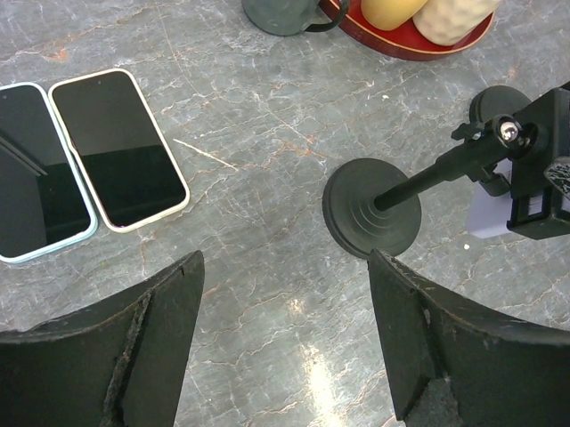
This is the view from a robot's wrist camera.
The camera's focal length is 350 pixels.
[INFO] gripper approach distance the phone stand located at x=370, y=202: 162 millimetres
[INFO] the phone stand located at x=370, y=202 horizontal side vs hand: Right
